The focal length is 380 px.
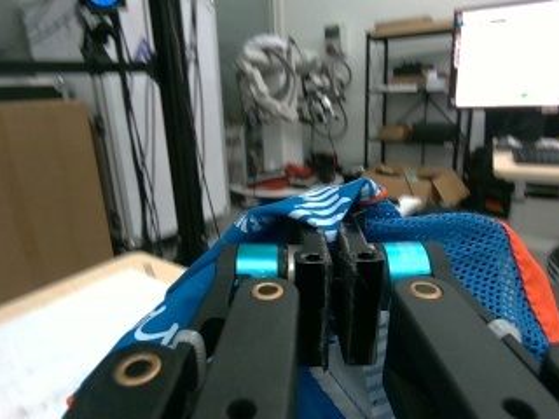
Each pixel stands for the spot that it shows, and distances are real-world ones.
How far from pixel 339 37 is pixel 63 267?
9.319 ft

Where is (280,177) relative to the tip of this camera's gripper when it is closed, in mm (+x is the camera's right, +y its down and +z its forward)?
(-2, -271, 2974)

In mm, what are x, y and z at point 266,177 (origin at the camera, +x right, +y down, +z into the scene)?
(-106, -262, 3082)

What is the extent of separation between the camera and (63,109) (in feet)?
5.750

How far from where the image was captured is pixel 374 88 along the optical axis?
3055 millimetres

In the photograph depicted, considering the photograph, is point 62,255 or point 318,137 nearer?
point 62,255

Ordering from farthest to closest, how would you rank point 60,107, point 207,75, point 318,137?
point 318,137 > point 207,75 > point 60,107

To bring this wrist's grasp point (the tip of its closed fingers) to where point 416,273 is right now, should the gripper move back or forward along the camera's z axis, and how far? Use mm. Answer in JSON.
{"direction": "back", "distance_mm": 30}

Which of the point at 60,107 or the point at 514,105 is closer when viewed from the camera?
the point at 514,105

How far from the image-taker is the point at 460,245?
0.128 meters

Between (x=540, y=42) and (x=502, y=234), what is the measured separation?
157.0 centimetres

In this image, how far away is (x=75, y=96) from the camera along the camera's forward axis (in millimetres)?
1973

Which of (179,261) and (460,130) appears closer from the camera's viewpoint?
(179,261)

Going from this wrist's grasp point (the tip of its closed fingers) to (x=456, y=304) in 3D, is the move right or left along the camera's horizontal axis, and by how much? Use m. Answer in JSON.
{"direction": "right", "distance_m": 0.021}

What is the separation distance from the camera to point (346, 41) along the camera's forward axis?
11.011 feet

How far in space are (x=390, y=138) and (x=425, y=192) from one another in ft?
2.675

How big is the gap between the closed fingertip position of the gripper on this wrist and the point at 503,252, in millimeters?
63

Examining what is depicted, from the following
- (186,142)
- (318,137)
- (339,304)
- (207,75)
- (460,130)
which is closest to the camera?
(339,304)

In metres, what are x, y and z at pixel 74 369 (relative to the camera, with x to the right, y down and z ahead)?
(-0.219, 0.171, 0.403)

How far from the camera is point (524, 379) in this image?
0.164ft

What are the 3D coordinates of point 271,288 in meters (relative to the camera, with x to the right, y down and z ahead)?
(-0.002, 0.015, 0.073)

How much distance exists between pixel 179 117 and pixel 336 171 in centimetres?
219.0

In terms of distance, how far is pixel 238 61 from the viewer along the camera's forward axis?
2.804m

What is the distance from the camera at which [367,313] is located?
8.5cm

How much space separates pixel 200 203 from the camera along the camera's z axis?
1500 mm

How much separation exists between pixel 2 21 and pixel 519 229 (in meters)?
2.892

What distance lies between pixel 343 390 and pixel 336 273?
0.033 m
